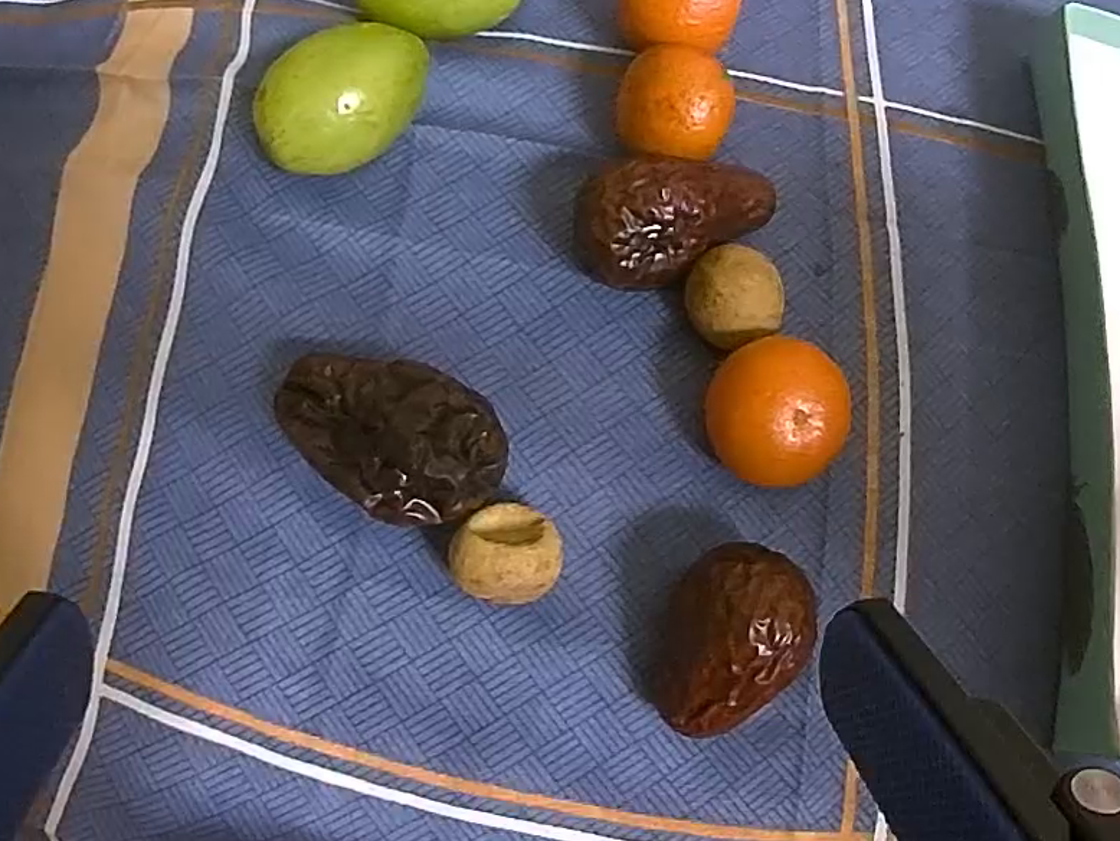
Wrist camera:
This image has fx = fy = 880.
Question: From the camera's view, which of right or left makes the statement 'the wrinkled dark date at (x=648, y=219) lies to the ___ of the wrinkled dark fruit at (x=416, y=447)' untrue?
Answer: left

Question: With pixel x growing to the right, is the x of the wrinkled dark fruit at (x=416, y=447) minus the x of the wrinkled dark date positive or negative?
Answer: negative

